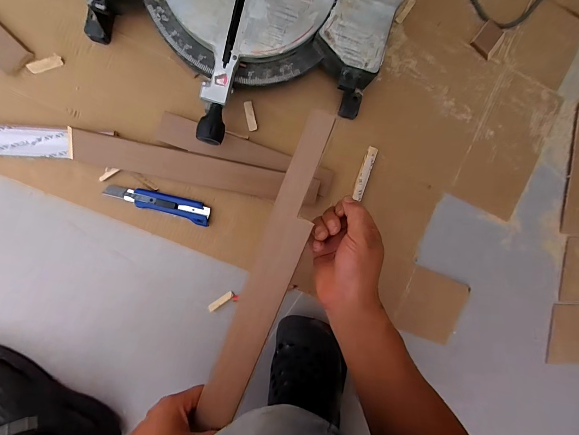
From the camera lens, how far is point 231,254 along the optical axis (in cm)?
54.0

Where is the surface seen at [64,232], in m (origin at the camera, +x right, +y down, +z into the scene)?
(-0.380, 0.025, 0.517)

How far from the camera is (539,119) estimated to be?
0.58 m

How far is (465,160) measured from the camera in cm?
58.0

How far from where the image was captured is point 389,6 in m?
0.45

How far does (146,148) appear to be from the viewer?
0.50 m

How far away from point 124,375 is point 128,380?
0.040 feet

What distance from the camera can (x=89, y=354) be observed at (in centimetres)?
54.0

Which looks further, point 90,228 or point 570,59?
point 570,59

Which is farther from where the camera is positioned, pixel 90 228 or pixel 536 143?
pixel 536 143

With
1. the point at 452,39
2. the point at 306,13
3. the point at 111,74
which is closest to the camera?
the point at 306,13

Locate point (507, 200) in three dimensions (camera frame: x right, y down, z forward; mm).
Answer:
(426, -34, 598)

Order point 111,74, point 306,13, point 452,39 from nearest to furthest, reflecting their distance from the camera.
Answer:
point 306,13
point 111,74
point 452,39

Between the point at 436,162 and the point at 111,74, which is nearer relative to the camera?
the point at 111,74

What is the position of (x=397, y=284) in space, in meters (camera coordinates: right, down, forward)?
(0.209, 0.130, 0.589)

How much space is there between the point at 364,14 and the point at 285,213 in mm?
335

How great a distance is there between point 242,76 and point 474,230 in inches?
19.87

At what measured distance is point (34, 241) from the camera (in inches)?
20.05

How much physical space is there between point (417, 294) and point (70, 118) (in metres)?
0.68

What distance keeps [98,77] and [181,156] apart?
17.6cm

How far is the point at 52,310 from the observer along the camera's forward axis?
528 millimetres

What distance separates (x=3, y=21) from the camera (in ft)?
1.50

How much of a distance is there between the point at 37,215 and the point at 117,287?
17.1 centimetres
